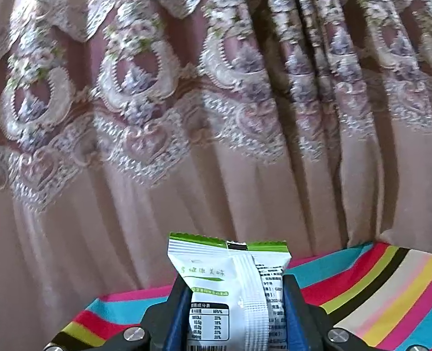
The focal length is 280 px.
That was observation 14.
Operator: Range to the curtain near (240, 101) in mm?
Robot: 633 millimeters
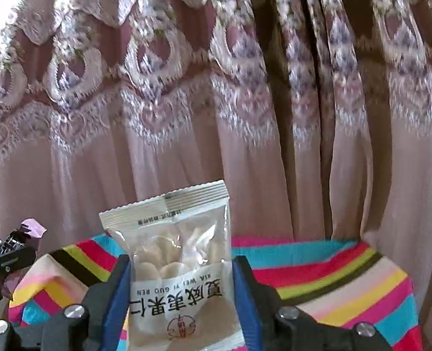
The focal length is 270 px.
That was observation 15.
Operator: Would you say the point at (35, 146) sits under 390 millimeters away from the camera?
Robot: No
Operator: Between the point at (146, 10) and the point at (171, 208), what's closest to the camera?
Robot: The point at (171, 208)
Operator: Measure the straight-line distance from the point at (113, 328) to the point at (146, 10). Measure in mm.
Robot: 799 millimeters
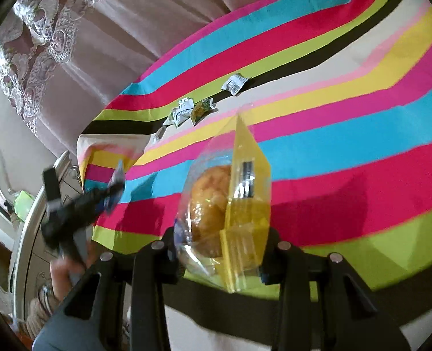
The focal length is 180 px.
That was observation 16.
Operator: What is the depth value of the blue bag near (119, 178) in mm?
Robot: 252 millimeters
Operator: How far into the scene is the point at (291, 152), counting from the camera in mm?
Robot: 172 millimeters
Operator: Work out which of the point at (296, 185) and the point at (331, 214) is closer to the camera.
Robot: The point at (331, 214)
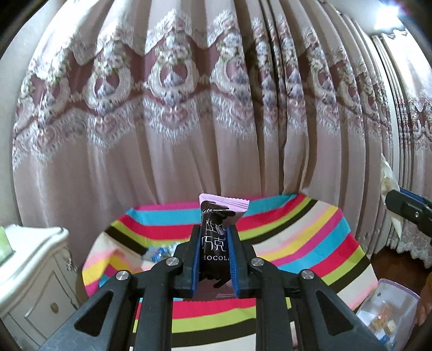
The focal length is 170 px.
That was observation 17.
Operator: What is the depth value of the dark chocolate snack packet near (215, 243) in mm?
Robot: 105 millimeters
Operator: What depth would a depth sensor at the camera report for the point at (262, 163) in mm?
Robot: 705 millimeters
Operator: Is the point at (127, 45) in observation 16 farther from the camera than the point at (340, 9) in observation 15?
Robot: No
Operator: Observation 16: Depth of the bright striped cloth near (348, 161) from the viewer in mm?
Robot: 127 millimeters
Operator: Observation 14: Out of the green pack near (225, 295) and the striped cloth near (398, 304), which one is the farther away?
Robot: The striped cloth
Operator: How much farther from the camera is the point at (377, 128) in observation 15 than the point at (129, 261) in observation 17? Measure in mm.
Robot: 121 millimeters
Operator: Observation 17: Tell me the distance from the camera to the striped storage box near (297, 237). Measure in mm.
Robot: 579 millimeters
